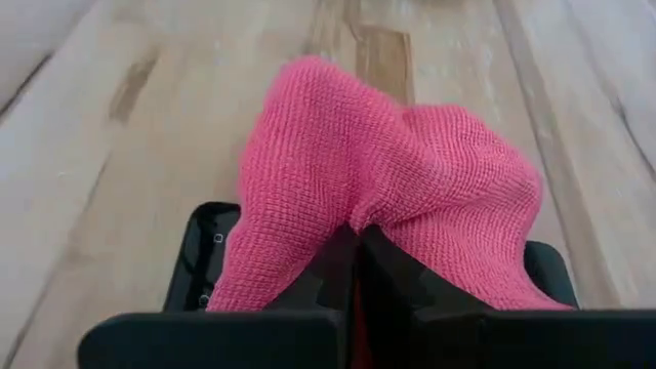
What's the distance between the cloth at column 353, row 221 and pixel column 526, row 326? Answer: 73 mm
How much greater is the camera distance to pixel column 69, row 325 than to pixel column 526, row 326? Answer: 71 mm
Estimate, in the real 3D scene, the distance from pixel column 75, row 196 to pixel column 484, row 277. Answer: 145 mm
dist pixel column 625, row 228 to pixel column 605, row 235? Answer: 15 mm
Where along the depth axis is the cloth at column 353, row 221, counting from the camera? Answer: 105 mm
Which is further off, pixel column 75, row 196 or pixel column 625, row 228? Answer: pixel column 625, row 228
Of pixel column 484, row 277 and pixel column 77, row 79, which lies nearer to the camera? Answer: pixel column 484, row 277
